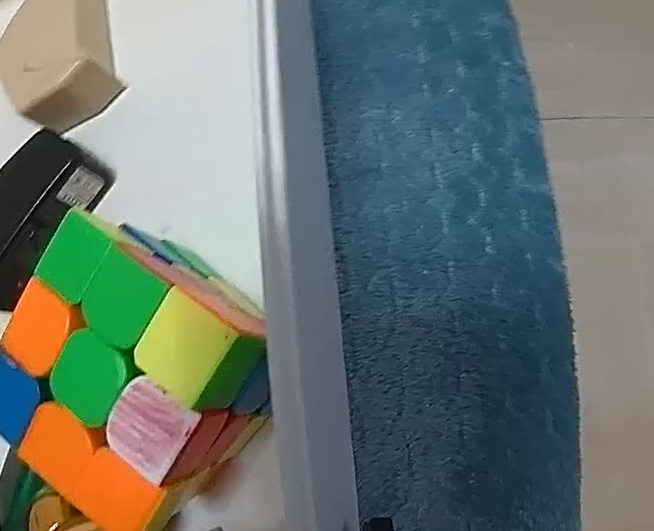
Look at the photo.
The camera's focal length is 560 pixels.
1. How far apart, point to point, are the spot at 428,183 and the colour cube at 118,369? I need it in mm.
roughly 99 millimeters
2. How far apart, point to point, are the spot at 340,80 and the spot at 567,224? I need it in mm.
roughly 737 millimeters
3. How far apart, point to point, are the spot at 398,112 and the spot at 369,387? I need it in mm.
roughly 83 millimeters
4. How far apart, point to point, are the spot at 344,252 and the spot at 536,360? I need it in mm.
roughly 62 millimeters
5. Camera-to-colour cube at 118,369 range? I need it in mm.
roughly 108 millimeters
6. Is the spot at 536,360 nearer the camera than the spot at 567,224 is? Reply YES or NO.
YES
